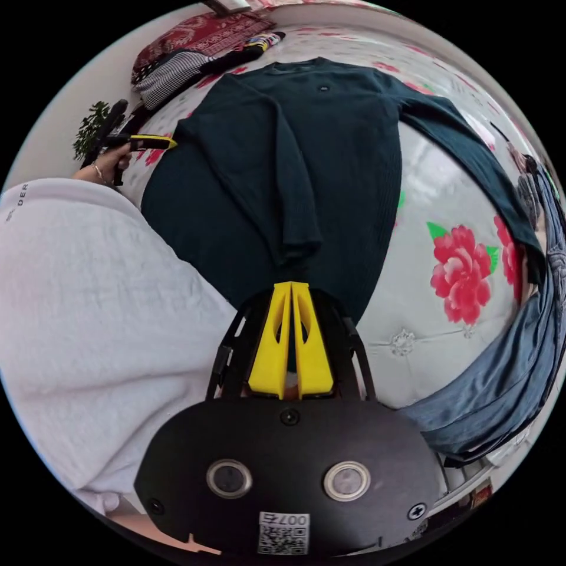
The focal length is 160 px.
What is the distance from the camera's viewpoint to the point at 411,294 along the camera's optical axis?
15.0cm

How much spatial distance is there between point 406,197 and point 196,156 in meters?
0.325

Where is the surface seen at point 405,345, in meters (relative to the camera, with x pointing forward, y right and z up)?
(0.148, 0.136, -0.063)

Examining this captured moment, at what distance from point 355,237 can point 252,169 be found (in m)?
0.157

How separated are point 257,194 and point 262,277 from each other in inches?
4.01

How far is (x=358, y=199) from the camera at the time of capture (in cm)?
15.7

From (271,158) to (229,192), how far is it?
73mm

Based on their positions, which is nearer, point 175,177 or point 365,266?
point 365,266

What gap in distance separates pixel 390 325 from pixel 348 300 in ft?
0.184

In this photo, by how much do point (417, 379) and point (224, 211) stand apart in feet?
1.069

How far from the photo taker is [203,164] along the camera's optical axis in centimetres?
20.1

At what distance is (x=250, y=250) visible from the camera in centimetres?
18.8

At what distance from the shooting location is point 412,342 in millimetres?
146

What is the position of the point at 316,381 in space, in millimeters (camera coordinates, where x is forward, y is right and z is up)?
(60, 13, -37)

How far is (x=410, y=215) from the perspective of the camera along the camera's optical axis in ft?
0.484

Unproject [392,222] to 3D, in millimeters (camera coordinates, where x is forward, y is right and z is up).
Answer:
(150, 119, 73)

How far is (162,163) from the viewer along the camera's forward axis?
0.239 meters

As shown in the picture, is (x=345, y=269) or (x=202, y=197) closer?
(x=345, y=269)

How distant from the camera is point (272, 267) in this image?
0.181m

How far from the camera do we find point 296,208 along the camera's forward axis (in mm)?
170

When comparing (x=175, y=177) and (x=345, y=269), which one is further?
(x=175, y=177)
